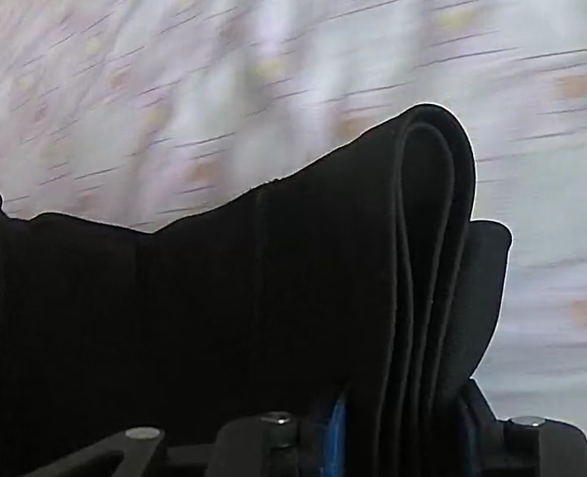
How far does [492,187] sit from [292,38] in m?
0.13

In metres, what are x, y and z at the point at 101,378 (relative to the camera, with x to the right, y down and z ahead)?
(-0.079, 0.055, 0.237)

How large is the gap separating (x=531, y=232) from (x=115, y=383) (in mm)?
163

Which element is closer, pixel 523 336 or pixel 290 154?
pixel 523 336

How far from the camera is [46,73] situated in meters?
0.43

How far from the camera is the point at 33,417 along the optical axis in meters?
0.26

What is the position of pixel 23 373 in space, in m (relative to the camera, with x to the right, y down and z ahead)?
(-0.131, 0.063, 0.271)

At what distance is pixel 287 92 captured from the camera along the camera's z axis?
0.27m

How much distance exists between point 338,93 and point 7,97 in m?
0.33

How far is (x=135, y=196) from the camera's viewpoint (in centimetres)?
31.1

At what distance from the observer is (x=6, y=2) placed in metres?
0.58

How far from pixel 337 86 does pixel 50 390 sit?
18.4cm

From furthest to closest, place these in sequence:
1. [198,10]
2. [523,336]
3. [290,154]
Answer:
[198,10], [290,154], [523,336]

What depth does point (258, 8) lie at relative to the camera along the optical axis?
1.011 ft

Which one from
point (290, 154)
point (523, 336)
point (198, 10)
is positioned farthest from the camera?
point (198, 10)

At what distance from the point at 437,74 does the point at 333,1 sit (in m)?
0.08

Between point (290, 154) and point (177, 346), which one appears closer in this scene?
point (177, 346)

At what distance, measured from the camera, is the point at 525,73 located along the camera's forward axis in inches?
8.28

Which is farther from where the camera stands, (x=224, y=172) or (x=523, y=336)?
(x=224, y=172)

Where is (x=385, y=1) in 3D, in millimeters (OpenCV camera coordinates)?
(38, -107, 261)

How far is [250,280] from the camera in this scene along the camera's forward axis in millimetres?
181

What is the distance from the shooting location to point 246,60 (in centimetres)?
29.7
